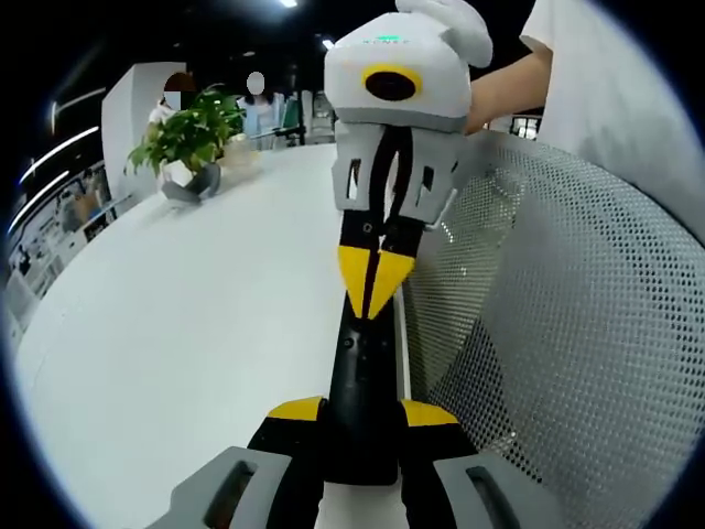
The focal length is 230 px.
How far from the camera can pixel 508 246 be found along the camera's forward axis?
0.15m

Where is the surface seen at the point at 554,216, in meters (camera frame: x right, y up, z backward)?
(0.132, 0.047, -0.118)

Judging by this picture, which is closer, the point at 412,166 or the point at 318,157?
the point at 412,166

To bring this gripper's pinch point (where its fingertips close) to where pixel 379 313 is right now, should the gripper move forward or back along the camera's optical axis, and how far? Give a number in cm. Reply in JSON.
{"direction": "forward", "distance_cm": 2.5}

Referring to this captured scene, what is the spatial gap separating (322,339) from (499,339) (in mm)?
124

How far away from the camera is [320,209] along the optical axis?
348mm

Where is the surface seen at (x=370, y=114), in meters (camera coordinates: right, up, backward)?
(0.003, 0.092, -0.103)

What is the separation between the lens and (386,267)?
13.3 centimetres

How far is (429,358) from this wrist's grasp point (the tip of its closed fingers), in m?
0.06

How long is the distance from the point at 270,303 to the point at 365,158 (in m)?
0.14

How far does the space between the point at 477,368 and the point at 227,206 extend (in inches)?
18.98

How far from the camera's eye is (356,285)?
14.1 cm

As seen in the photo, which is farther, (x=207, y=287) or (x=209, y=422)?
(x=207, y=287)

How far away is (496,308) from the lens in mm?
147

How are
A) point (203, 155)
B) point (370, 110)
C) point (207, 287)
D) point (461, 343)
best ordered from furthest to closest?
point (203, 155) → point (207, 287) → point (461, 343) → point (370, 110)

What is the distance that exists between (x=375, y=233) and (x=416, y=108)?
0.07 metres

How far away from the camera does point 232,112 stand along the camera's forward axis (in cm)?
43.8

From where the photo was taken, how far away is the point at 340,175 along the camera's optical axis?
5.09 inches

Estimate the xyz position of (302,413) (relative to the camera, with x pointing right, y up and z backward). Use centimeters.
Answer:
(-2.7, -5.6, -8.6)

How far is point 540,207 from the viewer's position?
130mm

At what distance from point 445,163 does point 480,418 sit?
0.510 ft

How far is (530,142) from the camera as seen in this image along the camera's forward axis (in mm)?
138

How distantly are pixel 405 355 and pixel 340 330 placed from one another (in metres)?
0.05

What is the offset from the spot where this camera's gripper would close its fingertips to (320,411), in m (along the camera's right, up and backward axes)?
(-0.017, -0.005, 0.035)

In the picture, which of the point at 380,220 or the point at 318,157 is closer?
the point at 380,220

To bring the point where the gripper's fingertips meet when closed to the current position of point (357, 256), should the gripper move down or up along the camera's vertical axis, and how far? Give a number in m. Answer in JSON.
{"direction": "up", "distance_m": 0.066}

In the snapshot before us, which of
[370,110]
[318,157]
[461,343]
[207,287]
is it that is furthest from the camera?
[318,157]
